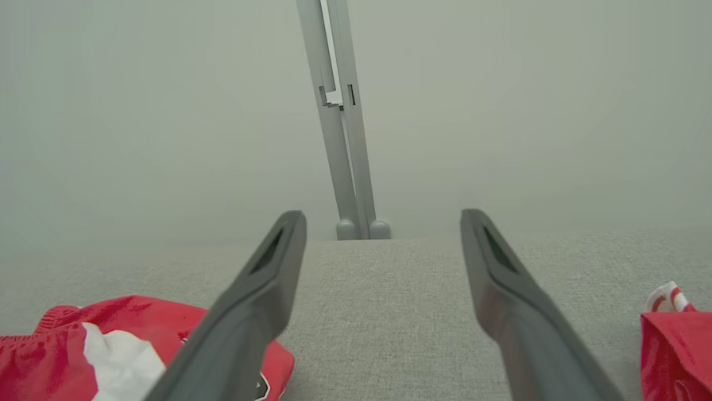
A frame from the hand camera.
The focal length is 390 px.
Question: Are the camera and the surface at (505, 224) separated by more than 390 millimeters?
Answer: yes

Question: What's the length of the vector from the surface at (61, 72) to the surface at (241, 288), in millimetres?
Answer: ~918 millimeters

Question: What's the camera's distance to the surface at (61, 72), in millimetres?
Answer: ~766 millimeters

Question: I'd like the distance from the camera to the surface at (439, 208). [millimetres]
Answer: ~738 millimeters

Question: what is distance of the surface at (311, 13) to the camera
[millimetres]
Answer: ~641 millimeters

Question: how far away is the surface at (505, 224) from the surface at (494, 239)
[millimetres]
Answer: ~676 millimeters

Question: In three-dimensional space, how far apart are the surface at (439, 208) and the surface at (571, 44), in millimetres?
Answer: ~346 millimeters

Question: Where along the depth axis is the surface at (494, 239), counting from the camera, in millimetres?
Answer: ~96 millimeters

